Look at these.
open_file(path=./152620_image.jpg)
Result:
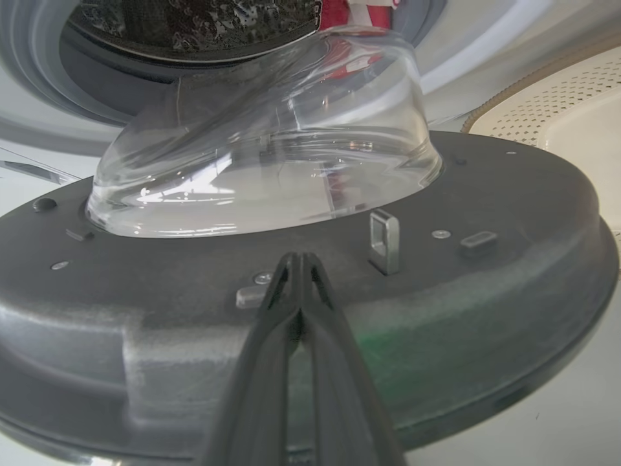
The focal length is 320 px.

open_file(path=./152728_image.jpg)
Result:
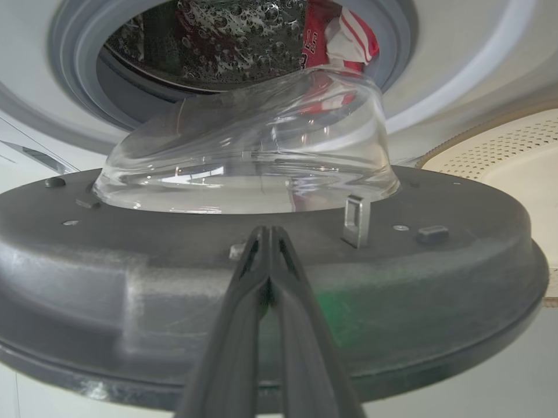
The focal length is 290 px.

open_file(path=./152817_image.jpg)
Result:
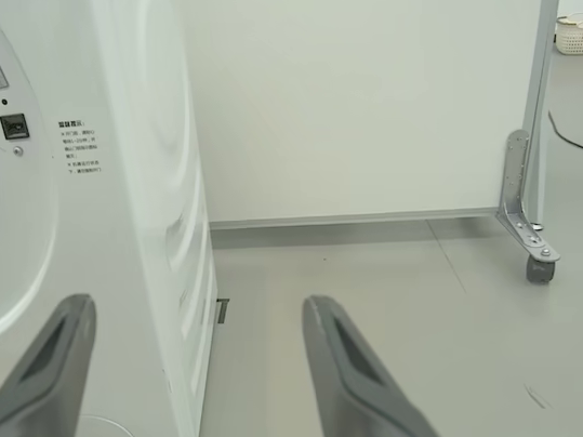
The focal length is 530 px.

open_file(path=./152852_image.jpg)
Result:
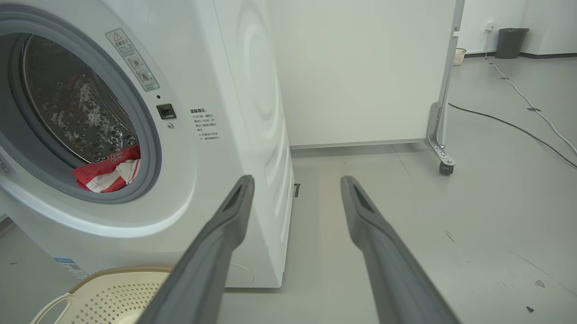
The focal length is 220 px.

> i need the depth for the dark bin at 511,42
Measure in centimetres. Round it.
The camera is 212 centimeters from the dark bin at 511,42.
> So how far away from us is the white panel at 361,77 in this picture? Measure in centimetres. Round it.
It's about 83 centimeters away.
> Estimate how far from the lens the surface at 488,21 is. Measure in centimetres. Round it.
About 221 centimeters from the camera.
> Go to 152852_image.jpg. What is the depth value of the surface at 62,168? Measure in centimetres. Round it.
45 centimeters from the camera.
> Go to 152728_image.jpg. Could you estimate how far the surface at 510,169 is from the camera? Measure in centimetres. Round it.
47 centimeters.
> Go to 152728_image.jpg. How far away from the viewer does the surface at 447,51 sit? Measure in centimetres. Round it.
I'd estimate 27 centimeters.
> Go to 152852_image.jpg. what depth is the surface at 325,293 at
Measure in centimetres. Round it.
It's 56 centimeters away.
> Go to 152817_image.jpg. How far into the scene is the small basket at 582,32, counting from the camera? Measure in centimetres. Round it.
That's 281 centimeters.
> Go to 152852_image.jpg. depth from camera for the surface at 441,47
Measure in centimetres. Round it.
I'd say 75 centimeters.
